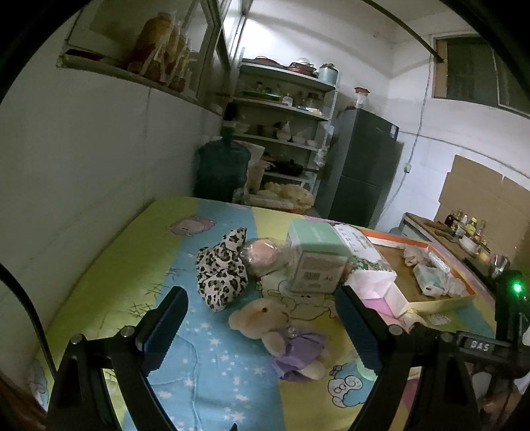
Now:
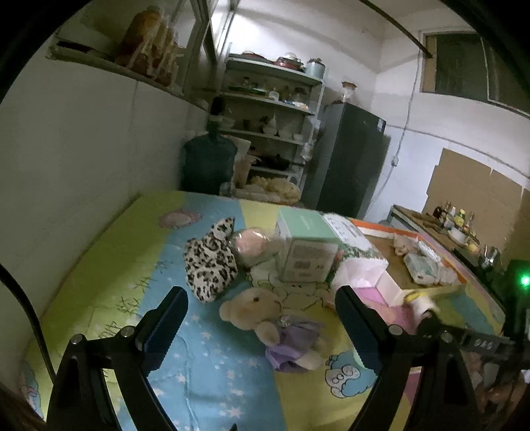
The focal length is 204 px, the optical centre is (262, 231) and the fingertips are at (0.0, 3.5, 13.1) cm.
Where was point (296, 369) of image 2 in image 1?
[300, 378]
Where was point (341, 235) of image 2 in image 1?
[351, 246]
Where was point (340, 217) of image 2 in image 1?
[351, 228]
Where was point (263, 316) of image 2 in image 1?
[270, 326]
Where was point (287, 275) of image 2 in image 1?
[296, 286]
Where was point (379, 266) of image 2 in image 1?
[387, 278]
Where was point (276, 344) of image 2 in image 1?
[281, 354]
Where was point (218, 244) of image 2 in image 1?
[229, 254]
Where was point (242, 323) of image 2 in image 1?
[250, 332]
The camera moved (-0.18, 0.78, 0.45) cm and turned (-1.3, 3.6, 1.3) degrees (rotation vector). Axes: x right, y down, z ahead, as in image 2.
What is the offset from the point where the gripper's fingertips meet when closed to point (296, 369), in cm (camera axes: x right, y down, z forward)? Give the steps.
Match in image 1: (300, 378)
Lens distortion: too large to triangulate
Depth by eye ≈ 14.1 cm
Right of the camera ≈ 2.9 cm
Down from the camera ≈ 11.5 cm
Offset = (right, down, depth) - fingertips = (2.9, 11.5, 14.1) - (0.0, 3.5, 13.1) = (2.9, 8.0, 1.0) cm
Would the fingertips close on that exact spot? no
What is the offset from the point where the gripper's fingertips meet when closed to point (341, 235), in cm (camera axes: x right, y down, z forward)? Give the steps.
Match in image 1: (351, 246)
Lens distortion: small
Without the rotation = (351, 246) rotated by (1.3, -3.6, -1.3) degrees = (336, 239)
Disparity in x = 336 - 341 = -5 px, too small to triangulate
Depth by eye ≈ 27.6 cm
Right of the camera ≈ 11.3 cm
Down from the camera ≈ 0.5 cm
Offset = (right, down, depth) - fingertips = (11.3, 0.5, 27.6) - (0.0, 3.5, 13.1) = (11.3, -3.0, 14.5) cm
Would the fingertips close on that exact spot? no
